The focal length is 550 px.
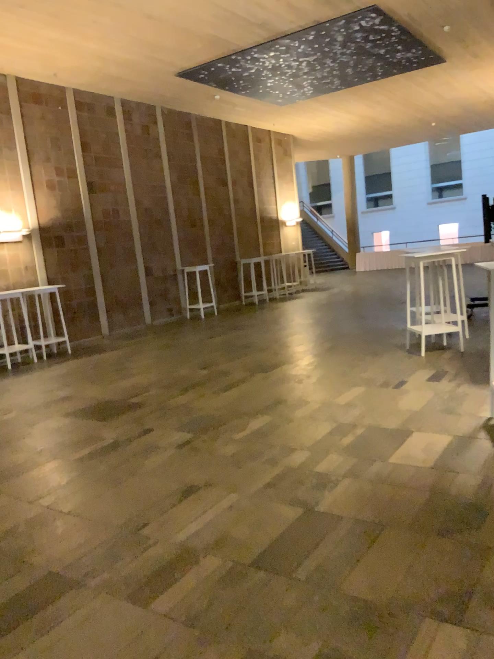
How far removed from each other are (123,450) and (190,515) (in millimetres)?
1298

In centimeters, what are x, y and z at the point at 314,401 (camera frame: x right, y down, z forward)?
(61, 71, 493)

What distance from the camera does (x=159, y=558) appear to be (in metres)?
2.70

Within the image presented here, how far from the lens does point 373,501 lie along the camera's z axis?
3.06 metres

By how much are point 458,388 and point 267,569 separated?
9.82 ft

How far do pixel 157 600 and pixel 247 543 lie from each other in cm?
55

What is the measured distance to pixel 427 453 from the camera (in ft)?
11.9

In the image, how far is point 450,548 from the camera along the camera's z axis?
256cm

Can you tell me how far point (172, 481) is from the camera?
11.8ft

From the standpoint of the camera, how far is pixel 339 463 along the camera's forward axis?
3.61 meters

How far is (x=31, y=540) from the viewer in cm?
301

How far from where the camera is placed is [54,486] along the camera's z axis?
3709mm

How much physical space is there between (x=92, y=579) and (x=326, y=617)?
112cm

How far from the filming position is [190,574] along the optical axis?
256cm

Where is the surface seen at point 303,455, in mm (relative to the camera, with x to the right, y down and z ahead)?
(397, 916, 3785)

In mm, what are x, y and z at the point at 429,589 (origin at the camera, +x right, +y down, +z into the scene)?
(760, 1104, 2277)
